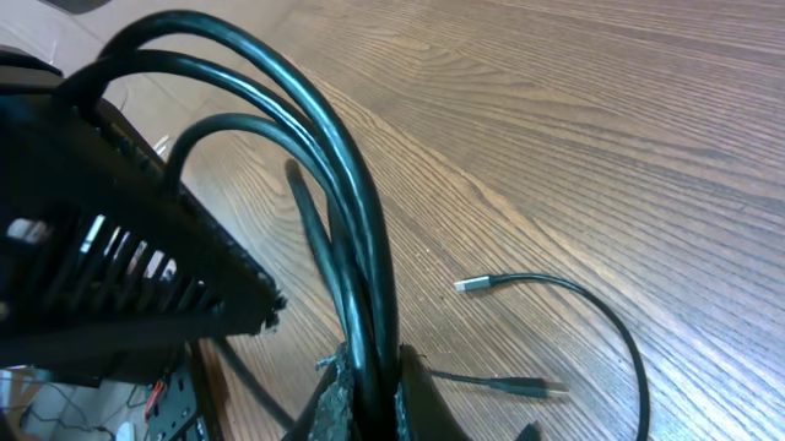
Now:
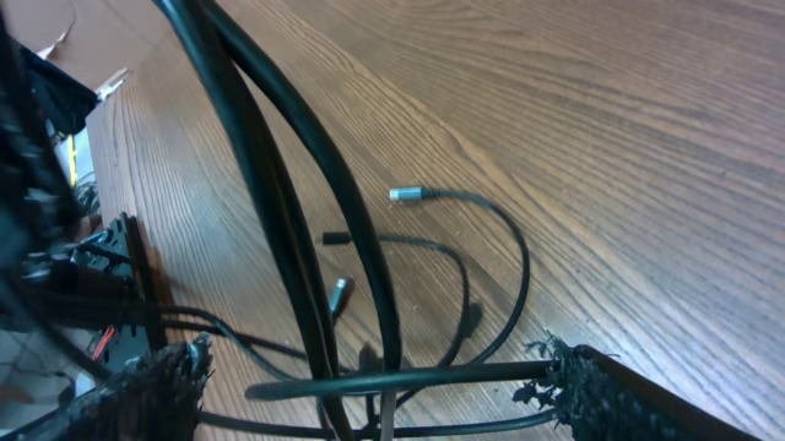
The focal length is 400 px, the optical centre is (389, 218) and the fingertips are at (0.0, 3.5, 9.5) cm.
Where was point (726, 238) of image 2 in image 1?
[752, 272]
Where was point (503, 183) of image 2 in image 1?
[525, 227]
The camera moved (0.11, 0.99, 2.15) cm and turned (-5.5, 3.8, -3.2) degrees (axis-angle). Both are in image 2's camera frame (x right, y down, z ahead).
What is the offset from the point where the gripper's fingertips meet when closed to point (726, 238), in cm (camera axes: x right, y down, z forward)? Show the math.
Same point in image 1: (752, 272)
Lens distortion: small
Without the rotation = (752, 272) rotated by (5.5, -3.8, 3.2) degrees = (701, 250)
Parallax in x = 701 − 726 = -25 px
Pixels from centre = 701 − 389 = 312 px
Depth = (focal length × move right − pixels from centre × move ahead) / parallax = (400 × 0.11 − 312 × 2.15) / (-25) = (44 − 670.8) / (-25) = -626.8 / (-25) = 25.1 cm
Right of the camera ≈ 21.5 cm
Down from the camera ≈ 1.3 cm
From the fingertips = (right, down, depth) − fingertips = (21.5, 1.3, 25.1) − (0.0, 3.5, 9.5) = (21.5, -2.2, 15.6) cm
Would closing now pinch that exact spot? no
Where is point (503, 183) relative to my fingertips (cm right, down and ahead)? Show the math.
Same point in image 1: (525, 227)
Lens distortion: small, but there's too little parallax to triangulate reliably
Depth by eye ≈ 32.9 cm
Right of the camera = (x − centre x) × depth / focal length = (503 − 389) × 32.9 / 400 = 9.4 cm
Down from the camera = (y − centre y) × depth / focal length = (183 − 218) × 32.9 / 400 = -2.9 cm
From the fingertips = (right, down, depth) − fingertips = (9.4, -2.9, 32.9) − (0.0, 3.5, 9.5) = (9.4, -6.4, 23.4) cm
Would closing now pinch that exact spot? no
